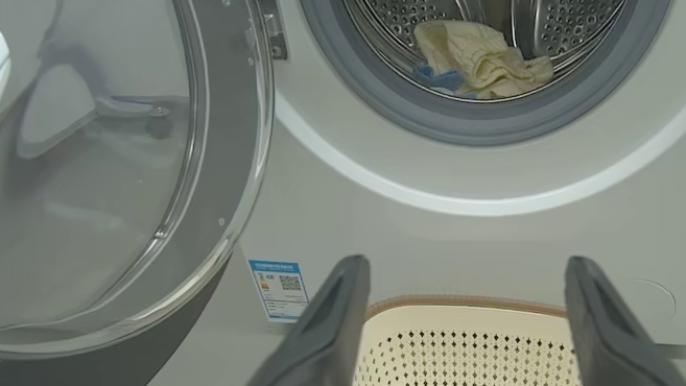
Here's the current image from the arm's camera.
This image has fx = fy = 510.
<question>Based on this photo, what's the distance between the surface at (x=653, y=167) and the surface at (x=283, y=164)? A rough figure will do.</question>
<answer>38 centimeters</answer>
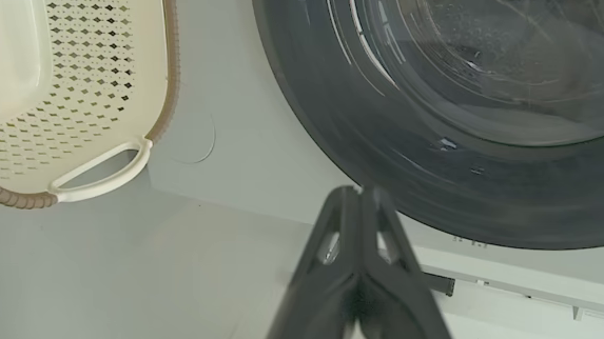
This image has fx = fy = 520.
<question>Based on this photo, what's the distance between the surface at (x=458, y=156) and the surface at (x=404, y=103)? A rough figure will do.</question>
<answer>7 centimeters</answer>
